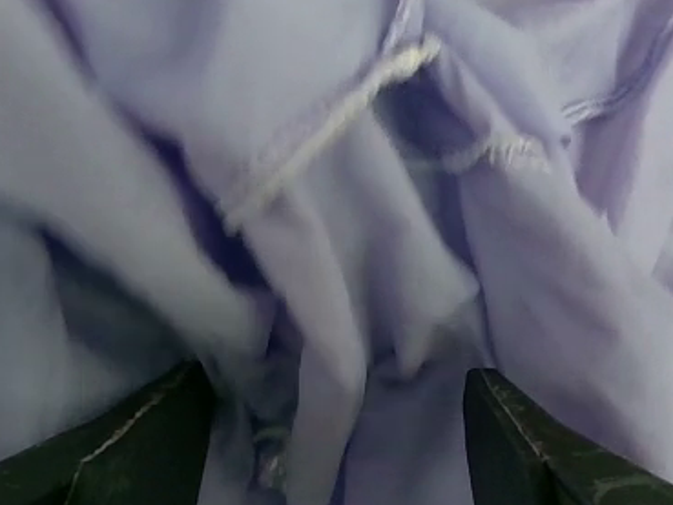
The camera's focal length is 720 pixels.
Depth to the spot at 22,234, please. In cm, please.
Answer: It's 11.9 cm away.
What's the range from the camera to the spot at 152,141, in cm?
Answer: Maybe 12.1 cm.
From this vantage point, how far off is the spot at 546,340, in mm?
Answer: It's roughly 135 mm from the lens.
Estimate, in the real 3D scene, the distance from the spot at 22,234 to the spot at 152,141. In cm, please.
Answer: About 2.6 cm.
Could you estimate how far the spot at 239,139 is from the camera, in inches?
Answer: The depth is 4.7 in.
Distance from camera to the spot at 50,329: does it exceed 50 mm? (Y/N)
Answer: Y
